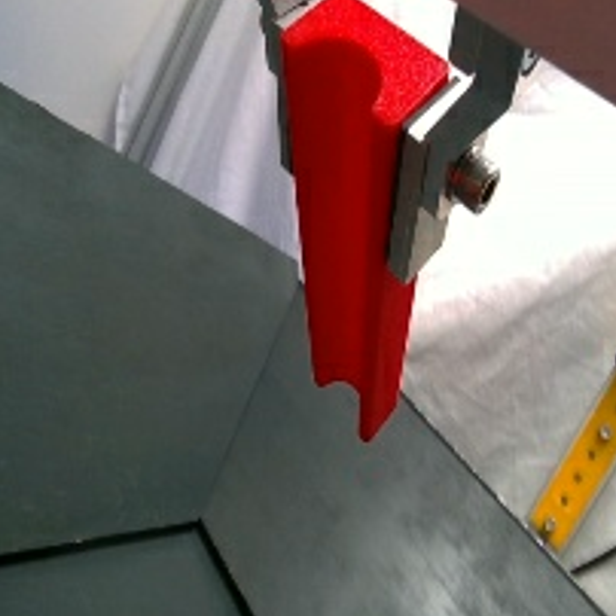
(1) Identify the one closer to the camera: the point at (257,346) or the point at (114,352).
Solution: the point at (114,352)
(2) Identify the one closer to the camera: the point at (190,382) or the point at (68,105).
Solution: the point at (190,382)
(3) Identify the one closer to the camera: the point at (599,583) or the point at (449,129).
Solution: the point at (449,129)
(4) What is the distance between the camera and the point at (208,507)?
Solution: about 39.7 centimetres
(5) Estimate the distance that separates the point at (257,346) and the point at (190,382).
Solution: about 9.2 centimetres
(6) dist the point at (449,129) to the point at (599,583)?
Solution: about 46.9 centimetres
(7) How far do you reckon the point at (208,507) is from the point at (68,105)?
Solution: about 65.2 centimetres
